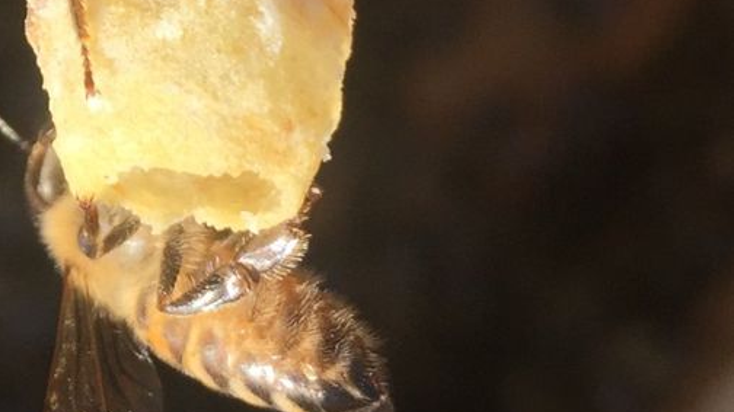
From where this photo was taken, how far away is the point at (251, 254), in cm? 9.1
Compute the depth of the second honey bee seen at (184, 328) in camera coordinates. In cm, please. 10.0
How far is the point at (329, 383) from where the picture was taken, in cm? 9.4
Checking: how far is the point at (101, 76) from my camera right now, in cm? 7.1
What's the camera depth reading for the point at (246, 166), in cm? 7.1
